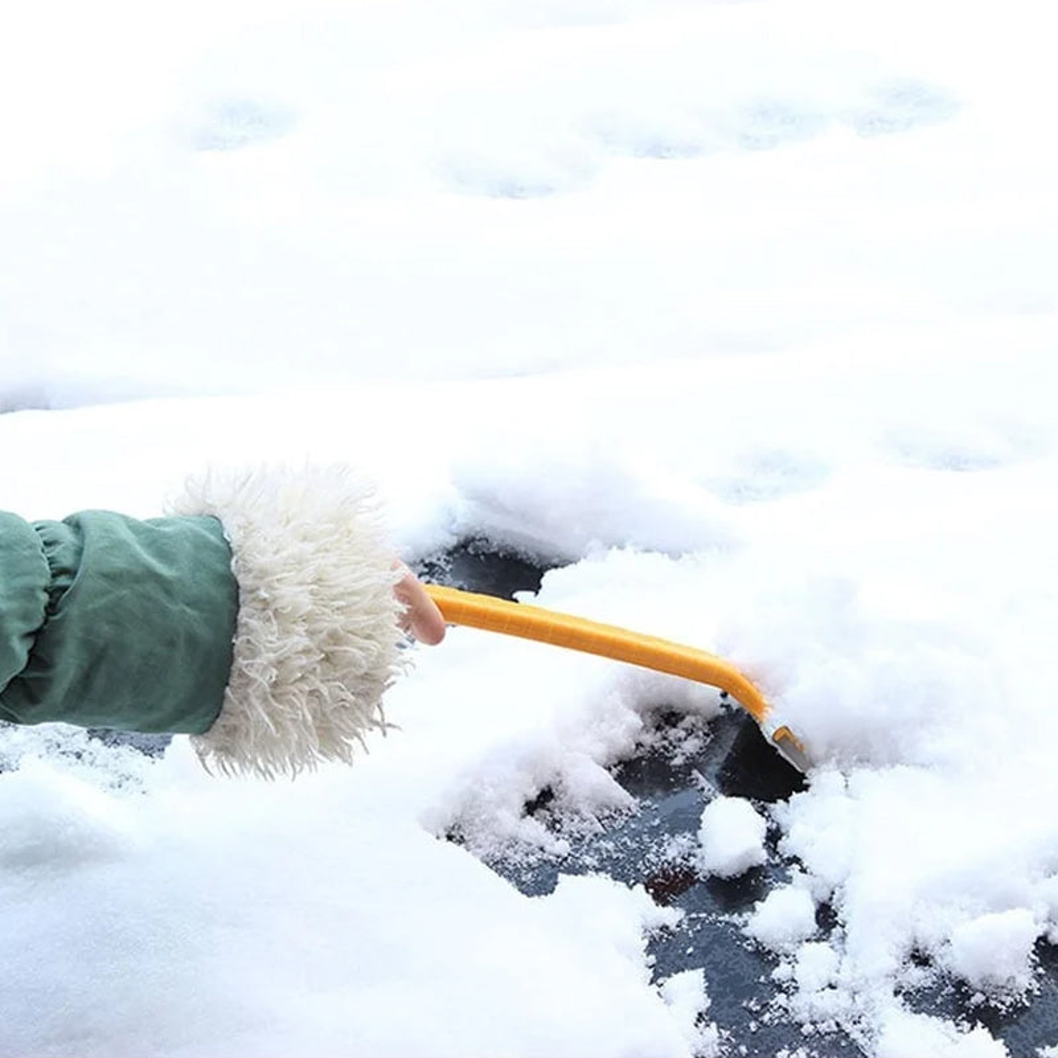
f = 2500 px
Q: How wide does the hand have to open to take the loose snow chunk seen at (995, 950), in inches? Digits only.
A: 2.0
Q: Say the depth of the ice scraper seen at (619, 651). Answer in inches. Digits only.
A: 58.5
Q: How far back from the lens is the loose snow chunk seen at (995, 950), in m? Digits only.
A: 1.370
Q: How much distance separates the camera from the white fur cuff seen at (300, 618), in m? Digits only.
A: 1.279
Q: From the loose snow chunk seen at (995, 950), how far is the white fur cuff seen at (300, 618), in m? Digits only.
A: 0.426
